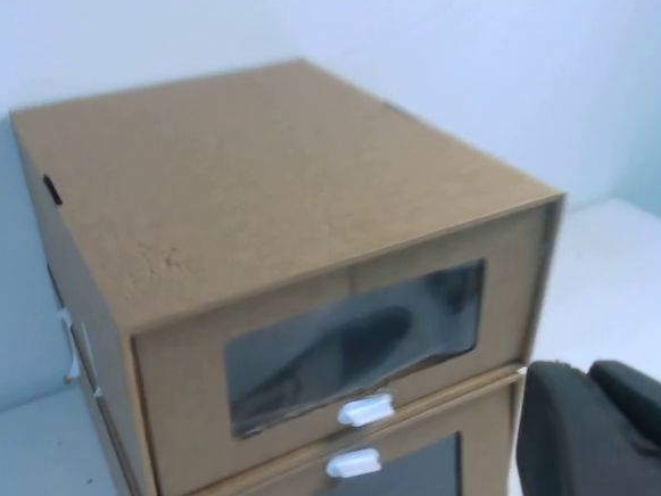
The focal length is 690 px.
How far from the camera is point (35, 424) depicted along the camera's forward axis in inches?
25.44

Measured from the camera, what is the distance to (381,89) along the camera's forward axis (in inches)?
26.10

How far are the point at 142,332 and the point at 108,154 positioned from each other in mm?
185

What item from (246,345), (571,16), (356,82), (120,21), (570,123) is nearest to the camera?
(246,345)

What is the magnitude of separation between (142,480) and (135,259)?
0.392ft

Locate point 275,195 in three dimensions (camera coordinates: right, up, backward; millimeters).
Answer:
(-32, 31, -407)

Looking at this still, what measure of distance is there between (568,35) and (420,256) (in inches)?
18.92

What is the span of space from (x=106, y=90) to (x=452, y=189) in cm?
30.0

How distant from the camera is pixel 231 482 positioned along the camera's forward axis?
388mm

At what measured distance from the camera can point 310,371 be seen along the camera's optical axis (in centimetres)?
38.1

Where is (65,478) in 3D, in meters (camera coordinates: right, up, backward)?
(-0.229, -0.200, -0.594)

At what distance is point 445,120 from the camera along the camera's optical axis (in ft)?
2.364

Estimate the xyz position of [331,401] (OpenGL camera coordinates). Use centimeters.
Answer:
(0.1, -8.9, -40.0)

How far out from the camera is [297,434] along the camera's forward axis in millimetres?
400

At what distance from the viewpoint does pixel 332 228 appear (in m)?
0.374

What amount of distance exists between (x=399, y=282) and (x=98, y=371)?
206 millimetres

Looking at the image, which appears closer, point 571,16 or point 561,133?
point 571,16

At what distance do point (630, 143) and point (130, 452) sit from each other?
745 millimetres

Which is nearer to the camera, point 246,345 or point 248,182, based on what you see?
point 246,345

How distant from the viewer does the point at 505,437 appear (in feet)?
1.610

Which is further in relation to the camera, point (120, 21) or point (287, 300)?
point (120, 21)

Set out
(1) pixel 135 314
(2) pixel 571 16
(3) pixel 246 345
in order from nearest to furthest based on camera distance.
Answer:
1. (1) pixel 135 314
2. (3) pixel 246 345
3. (2) pixel 571 16

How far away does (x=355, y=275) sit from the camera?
1.178ft
